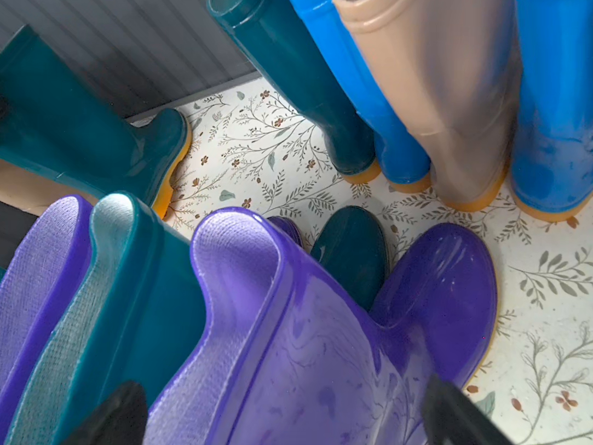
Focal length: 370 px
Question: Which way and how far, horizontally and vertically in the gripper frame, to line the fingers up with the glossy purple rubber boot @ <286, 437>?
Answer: Left 2 mm, down 48 mm.

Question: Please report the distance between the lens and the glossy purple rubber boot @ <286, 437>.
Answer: 136 mm.

